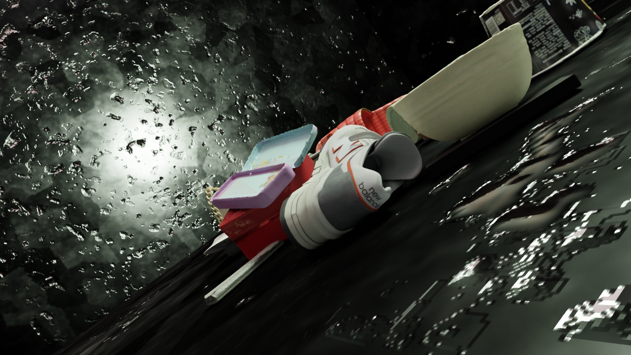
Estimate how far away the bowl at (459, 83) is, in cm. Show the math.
Opposite edges: (407, 123), (529, 47)
Physical size across the view ≈ 15.3 cm
Size in the image = √((529 − 407)² + (123 − 47)²) = 144 px
Focal length ≈ 450 px
Distance from the camera = focal length × physical size ÷ size in the image = 450 × 15.3 ÷ 144 = 47.8 cm
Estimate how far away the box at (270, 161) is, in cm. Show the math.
Opposite edges: (309, 124), (236, 209)
Physical size across the view ≈ 17.7 cm
Size in the image = √((309 − 236)² + (209 − 124)²) = 112 px
Distance from the camera = focal length × physical size ÷ size in the image = 450 × 17.7 ÷ 112 = 71.1 cm
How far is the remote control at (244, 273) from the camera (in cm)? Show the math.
Opposite edges: (205, 303), (283, 242)
Physical size across the view ≈ 13.5 cm
Size in the image = √((283 − 205)² + (303 − 242)²) = 99 px
Distance from the camera = focal length × physical size ÷ size in the image = 450 × 13.5 ÷ 99 = 61.4 cm
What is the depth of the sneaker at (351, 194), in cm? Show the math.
Opposite edges: (288, 238), (408, 136)
Physical size across the view ≈ 17.8 cm
Size in the image = √((408 − 288)² + (238 − 136)²) = 157 px
Distance from the camera = focal length × physical size ÷ size in the image = 450 × 17.8 ÷ 157 = 51.0 cm
